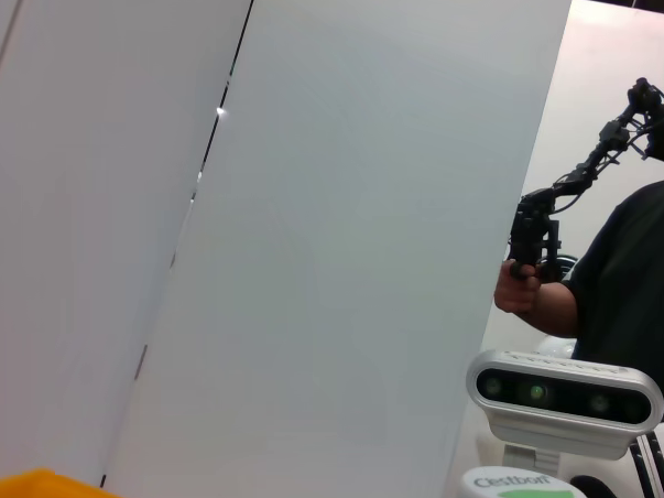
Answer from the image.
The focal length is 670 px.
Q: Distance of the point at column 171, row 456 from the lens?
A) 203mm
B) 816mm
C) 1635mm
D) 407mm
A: B) 816mm
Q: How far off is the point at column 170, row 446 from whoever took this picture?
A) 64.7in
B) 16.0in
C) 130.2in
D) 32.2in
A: D) 32.2in
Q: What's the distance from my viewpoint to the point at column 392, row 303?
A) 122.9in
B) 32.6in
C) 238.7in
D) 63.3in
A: B) 32.6in
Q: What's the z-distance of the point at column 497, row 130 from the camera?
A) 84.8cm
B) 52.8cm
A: A) 84.8cm
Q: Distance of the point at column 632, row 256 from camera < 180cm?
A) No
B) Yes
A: B) Yes
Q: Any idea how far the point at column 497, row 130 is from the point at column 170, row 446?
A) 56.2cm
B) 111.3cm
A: A) 56.2cm
